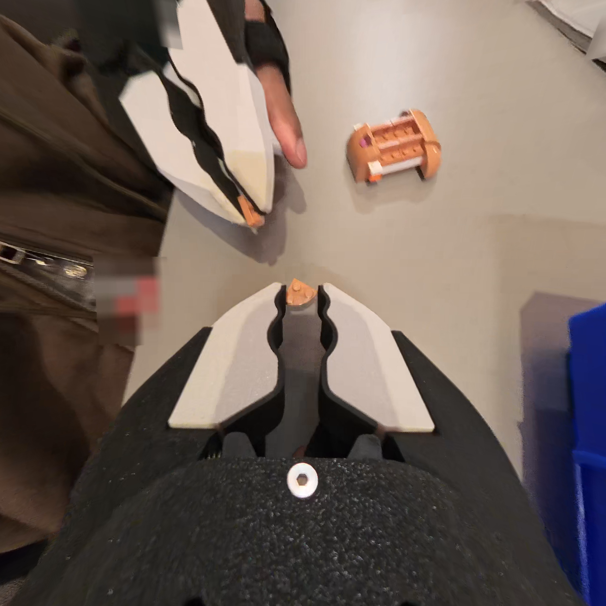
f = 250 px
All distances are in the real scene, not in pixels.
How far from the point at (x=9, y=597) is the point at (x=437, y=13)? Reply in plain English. 0.705 metres
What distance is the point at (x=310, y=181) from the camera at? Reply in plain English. 0.211 metres from the camera.
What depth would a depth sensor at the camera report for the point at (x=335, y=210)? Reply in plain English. 0.199 metres or so.
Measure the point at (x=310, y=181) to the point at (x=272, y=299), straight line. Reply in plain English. approx 0.141 metres
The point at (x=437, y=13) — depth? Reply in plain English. Close to 0.257 metres.
